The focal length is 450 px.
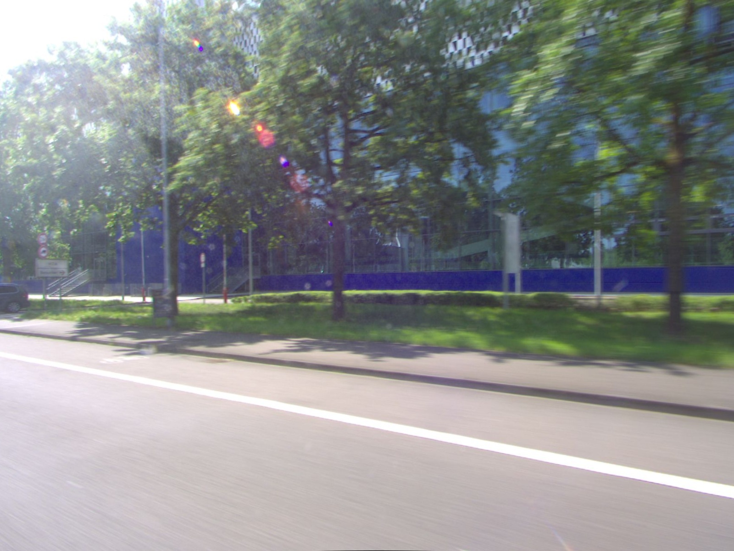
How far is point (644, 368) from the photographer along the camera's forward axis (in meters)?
7.11

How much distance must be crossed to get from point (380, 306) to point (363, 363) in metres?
12.9

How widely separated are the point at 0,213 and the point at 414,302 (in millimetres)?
29154

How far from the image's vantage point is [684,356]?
745cm

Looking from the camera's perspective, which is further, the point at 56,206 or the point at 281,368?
the point at 56,206

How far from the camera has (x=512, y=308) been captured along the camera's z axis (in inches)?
762

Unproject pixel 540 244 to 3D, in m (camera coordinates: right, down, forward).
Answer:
(17.79, -2.99, 45.94)

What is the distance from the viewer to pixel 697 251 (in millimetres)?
27206

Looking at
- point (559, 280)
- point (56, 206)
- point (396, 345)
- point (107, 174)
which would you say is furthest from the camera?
point (559, 280)

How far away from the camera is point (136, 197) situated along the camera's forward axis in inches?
843

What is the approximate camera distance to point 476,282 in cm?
3491

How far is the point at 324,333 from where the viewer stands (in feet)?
38.4

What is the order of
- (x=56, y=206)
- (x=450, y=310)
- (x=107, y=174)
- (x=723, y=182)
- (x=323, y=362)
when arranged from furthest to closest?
(x=56, y=206) → (x=450, y=310) → (x=107, y=174) → (x=723, y=182) → (x=323, y=362)

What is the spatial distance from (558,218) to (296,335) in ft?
32.0

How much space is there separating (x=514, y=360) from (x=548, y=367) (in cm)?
72

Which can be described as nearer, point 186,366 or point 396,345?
point 186,366

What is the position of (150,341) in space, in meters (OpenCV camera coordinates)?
(-5.72, 1.68, 11.96)

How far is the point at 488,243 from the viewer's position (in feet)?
163

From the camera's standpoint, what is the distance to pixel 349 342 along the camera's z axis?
35.2 ft

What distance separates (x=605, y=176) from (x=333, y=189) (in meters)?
8.85

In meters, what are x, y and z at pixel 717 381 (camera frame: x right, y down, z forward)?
(4.91, 1.43, 6.19)

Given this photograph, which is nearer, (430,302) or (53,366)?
(53,366)

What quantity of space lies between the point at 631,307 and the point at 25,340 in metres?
20.8
